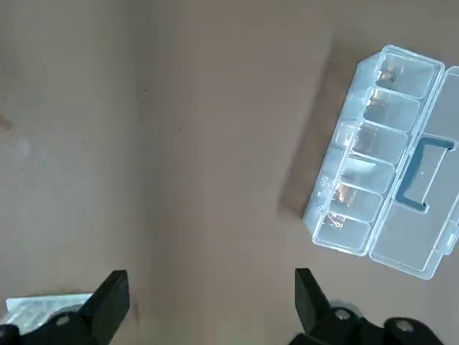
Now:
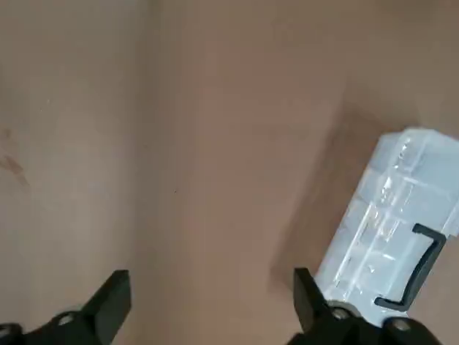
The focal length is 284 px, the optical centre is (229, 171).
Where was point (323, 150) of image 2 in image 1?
[311, 81]
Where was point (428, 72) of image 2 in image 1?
[395, 5]
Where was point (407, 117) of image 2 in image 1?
[379, 46]
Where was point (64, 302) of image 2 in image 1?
[73, 256]
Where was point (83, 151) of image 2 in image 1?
[80, 99]
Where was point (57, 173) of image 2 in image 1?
[53, 126]
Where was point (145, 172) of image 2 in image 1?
[146, 115]
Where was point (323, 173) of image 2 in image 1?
[312, 102]
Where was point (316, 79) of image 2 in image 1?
[302, 15]
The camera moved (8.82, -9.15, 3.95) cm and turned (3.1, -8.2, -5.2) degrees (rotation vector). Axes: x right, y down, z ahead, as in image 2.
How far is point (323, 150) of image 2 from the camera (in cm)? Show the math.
Same point in image 1: (311, 81)
Lens distortion: small
With the camera's turn undone = (311, 81) rotated by (-3.1, 8.2, 5.2) degrees = (363, 103)
Shift in y = 103 - 150 = -47 px
Pixels from centre = 103 - 171 = -68 px
Depth = (focal length · move down - pixels from centre · move ahead) / shift = (284 · (-9.15) - (-68) · 3.95) / (-47) = (-2598.6 - (-268.6)) / (-47) = -2330 / (-47) = 49.6 cm
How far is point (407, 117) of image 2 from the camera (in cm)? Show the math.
Same point in image 1: (379, 46)
Lens distortion: small
With the camera's turn undone = (379, 46) rotated by (-3.1, 8.2, 5.2) degrees = (443, 70)
Shift in y = 70 - 117 = -47 px
Pixels from centre = 70 - 171 = -101 px
Depth = (focal length · move down - pixels from centre · move ahead) / shift = (284 · (-9.15) - (-101) · 3.95) / (-47) = (-2598.6 - (-398.95)) / (-47) = -2199.65 / (-47) = 46.8 cm
